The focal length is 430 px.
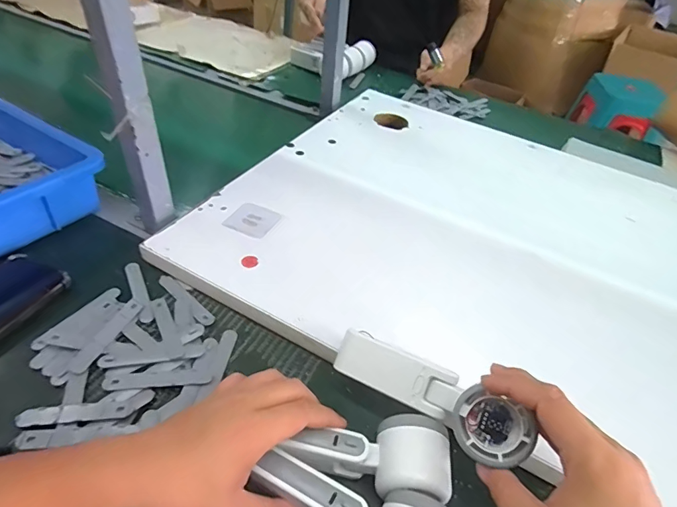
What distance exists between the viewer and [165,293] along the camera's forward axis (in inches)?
18.94

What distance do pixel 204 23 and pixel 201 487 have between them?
1268 millimetres

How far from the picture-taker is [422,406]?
0.35 m

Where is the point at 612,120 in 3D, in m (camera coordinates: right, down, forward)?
(1.176, -0.573, 1.845)

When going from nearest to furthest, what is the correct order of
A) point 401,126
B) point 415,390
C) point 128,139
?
1. point 415,390
2. point 128,139
3. point 401,126

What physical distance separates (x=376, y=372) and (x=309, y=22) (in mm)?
928

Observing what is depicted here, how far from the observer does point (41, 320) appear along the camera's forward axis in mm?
437

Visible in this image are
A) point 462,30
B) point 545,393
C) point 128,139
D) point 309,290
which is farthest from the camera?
point 462,30

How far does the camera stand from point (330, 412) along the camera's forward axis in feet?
1.14

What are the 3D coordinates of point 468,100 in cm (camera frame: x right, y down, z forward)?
(28.8, -34.0, 95.7)

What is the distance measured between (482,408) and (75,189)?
509mm

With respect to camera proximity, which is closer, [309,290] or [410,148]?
[309,290]

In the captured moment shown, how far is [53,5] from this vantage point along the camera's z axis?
4.570 ft

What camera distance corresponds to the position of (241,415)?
1.004 feet

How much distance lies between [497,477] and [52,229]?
55.1cm

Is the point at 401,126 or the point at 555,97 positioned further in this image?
the point at 555,97

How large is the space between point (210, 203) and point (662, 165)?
835 millimetres

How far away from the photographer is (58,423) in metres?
0.36

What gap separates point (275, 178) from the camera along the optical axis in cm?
61.1

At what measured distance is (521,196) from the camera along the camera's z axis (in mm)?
673

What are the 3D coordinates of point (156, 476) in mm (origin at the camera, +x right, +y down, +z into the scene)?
(-118, 145, 279)

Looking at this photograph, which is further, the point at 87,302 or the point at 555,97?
the point at 555,97

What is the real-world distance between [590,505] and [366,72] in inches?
38.65
